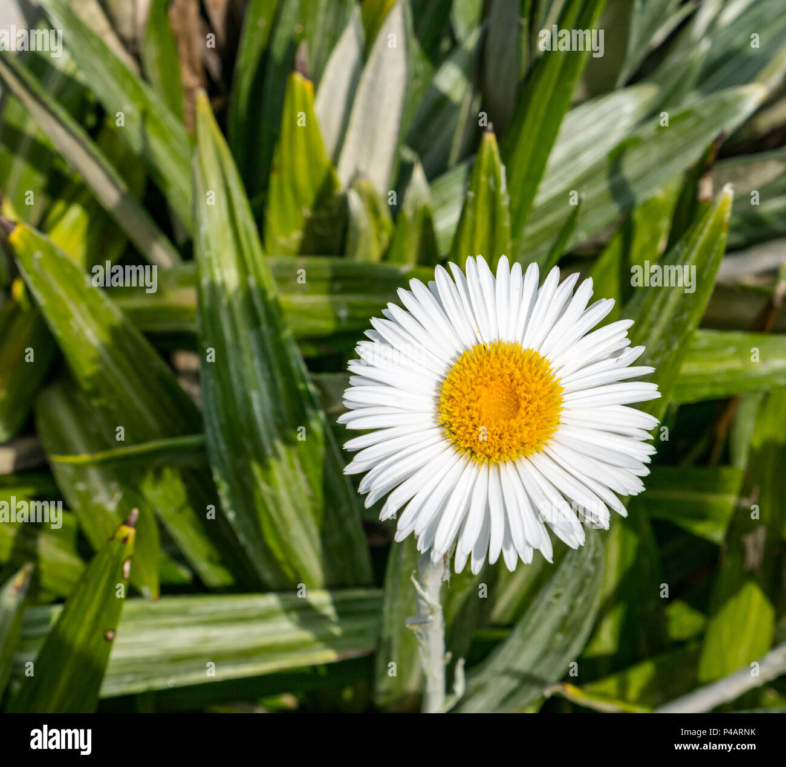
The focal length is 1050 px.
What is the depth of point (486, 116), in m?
0.221
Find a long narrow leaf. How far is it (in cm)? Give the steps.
Location: (265, 400)
Edges: (198, 101), (312, 585)
Size in pixels = sqrt((312 - 198)**2 + (585 - 101)**2) = 497 px
Physical size ~ 8.2 cm
Distance from the camera = focal length * physical size / size in pixels = 1050 * 8.2 / 497 = 17.3 cm
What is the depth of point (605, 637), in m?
0.191
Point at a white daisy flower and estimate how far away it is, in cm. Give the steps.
Location: (497, 414)
Edges: (338, 421), (659, 395)
Size in pixels = sqrt((659 - 338)**2 + (421 - 395)**2) = 322 px
Physical size ~ 4.2 cm
Distance from the camera = focal length * physical size / size in pixels = 1050 * 4.2 / 322 = 13.7 cm
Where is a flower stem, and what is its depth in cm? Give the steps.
Location: (431, 632)
Edges: (428, 552), (435, 712)
Size in pixels = sqrt((435 - 428)**2 + (712 - 552)**2) = 160 px
Physical size ~ 2.2 cm
Distance from the camera = focal length * physical size / size in pixels = 1050 * 2.2 / 160 = 14.4 cm
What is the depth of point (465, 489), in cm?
13.3
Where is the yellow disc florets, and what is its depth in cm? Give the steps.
Location: (499, 402)
Edges: (448, 437), (549, 368)
Size in pixels = sqrt((549 - 448)**2 + (437 - 368)**2) = 122 px
Physical size ~ 1.6 cm
Distance from the camera = focal length * physical size / size in pixels = 1050 * 1.6 / 122 = 13.8 cm
